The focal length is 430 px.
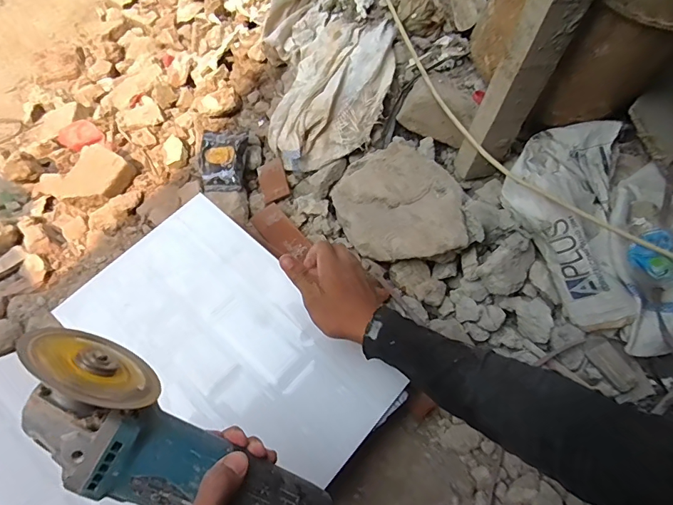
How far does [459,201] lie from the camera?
64.8 centimetres

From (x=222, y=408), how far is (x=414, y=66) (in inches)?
22.64

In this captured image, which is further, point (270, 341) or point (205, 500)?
point (270, 341)

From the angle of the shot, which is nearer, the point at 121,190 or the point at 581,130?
the point at 581,130

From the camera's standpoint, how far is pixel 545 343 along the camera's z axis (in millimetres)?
653

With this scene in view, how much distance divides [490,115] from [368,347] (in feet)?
1.19

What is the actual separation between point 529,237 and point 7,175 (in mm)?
963

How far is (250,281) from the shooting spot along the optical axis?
1.937 feet

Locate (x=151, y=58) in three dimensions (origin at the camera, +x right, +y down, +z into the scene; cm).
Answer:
(-44.1, -46.2, 103.6)

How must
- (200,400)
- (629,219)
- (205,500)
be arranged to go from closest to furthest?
(205,500) < (200,400) < (629,219)

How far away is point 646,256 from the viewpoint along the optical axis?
0.54m

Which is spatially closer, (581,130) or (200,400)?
(200,400)

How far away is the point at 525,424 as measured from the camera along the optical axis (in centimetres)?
40.5

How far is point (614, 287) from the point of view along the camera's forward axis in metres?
0.59

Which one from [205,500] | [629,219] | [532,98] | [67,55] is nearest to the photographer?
[205,500]

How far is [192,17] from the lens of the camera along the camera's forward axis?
1.03 meters

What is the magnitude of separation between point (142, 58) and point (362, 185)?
73.4cm

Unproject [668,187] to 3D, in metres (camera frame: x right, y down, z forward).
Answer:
(0.505, -0.099, 0.661)

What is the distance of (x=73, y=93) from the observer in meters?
1.02

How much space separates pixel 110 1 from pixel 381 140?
928 millimetres

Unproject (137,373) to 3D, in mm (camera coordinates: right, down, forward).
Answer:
(-156, 95, 341)

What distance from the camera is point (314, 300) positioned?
49.2 cm

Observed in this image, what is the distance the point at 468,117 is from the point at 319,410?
48.3 centimetres
